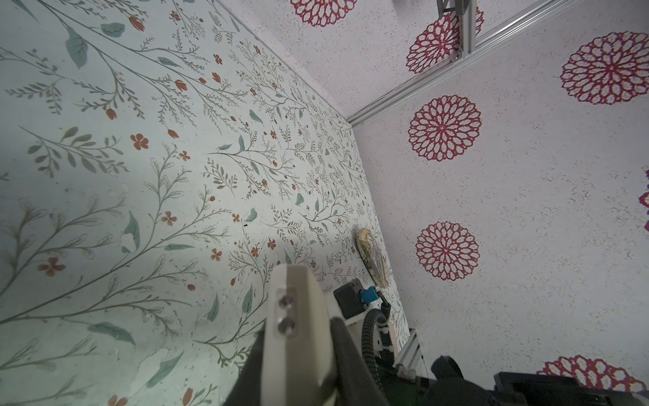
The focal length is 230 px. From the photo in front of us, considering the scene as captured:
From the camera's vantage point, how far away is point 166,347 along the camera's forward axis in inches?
7.78

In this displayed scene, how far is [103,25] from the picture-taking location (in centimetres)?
24.0

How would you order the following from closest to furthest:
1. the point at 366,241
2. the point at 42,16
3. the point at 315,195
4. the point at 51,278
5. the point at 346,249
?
the point at 51,278
the point at 42,16
the point at 315,195
the point at 346,249
the point at 366,241

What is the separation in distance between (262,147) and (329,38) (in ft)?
1.313

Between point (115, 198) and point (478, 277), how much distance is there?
33.24 inches

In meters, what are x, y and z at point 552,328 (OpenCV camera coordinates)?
(0.618, 0.297, 0.567)

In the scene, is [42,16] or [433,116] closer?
[42,16]

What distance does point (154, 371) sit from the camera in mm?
187

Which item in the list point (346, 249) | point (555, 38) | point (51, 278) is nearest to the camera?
point (51, 278)

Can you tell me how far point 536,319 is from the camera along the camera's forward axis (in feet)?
1.916

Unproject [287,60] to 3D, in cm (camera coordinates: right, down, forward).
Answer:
(-4.8, -35.6, 61.7)

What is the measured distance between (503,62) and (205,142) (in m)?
0.875

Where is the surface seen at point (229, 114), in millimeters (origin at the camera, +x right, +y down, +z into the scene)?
(-118, -125, 352)

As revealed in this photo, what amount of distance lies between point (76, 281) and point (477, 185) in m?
0.868

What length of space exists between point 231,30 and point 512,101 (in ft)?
2.539

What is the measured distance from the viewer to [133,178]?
8.60 inches

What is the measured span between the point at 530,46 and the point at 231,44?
0.821 m

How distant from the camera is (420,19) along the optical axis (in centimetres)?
60.1

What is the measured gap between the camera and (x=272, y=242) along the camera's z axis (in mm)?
340

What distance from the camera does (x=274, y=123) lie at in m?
0.449

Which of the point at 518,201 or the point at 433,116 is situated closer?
the point at 518,201

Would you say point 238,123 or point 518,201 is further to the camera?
point 518,201

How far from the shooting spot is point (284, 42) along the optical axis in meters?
0.583
